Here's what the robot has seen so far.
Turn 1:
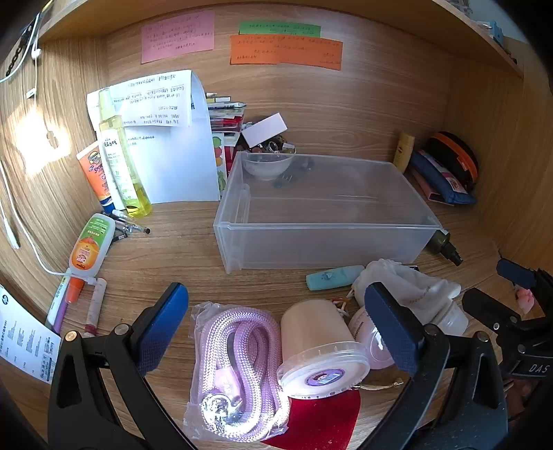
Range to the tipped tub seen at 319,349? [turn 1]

11.5 cm

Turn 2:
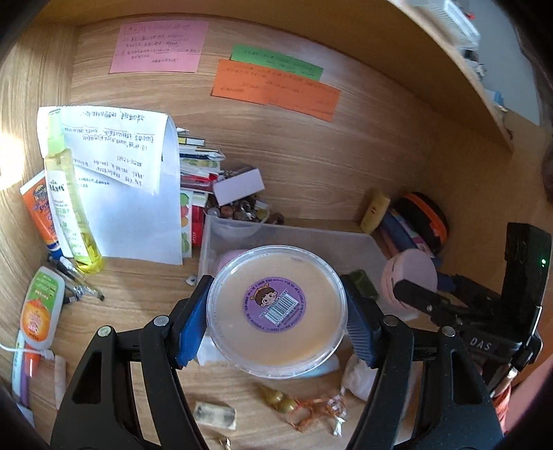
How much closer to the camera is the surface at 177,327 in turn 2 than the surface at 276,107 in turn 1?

29.7 cm

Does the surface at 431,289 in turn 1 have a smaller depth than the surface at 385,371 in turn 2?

Nope

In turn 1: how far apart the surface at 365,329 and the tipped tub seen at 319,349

4.9 cm

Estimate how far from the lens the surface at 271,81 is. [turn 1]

33.0 cm

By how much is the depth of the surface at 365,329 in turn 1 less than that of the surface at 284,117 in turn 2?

17.7 cm

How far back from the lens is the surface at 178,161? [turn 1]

28.6 cm

